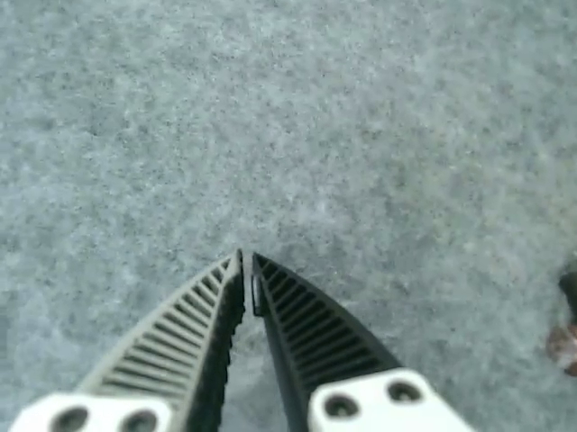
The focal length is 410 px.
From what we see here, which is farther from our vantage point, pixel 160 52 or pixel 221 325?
pixel 160 52

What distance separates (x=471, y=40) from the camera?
19.0cm

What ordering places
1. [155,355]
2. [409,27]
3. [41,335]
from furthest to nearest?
[409,27]
[41,335]
[155,355]

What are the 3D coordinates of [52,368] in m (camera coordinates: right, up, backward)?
(-0.079, -0.051, -0.138)

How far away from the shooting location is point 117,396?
7.3 cm

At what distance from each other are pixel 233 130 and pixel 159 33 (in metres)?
0.051

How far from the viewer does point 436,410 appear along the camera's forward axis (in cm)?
6.9

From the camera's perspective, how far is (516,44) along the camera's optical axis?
7.59 inches

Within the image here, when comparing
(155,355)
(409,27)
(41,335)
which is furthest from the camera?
(409,27)

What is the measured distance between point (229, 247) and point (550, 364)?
0.450ft

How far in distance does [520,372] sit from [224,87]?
165 millimetres

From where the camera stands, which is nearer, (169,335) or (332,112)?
(169,335)

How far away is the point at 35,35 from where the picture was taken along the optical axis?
0.160 meters

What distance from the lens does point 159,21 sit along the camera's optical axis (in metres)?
0.170

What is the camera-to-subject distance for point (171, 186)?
0.156 meters

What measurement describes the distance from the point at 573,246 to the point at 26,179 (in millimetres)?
222

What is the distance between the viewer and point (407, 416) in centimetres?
6.8

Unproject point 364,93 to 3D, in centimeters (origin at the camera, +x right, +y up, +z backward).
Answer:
(3.4, 5.4, -17.7)

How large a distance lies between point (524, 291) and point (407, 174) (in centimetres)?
6.8

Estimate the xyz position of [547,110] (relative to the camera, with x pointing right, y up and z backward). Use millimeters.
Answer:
(120, 50, -188)

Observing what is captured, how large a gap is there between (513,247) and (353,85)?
9.6cm

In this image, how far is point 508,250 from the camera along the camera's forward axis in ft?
0.562

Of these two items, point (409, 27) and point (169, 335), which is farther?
point (409, 27)
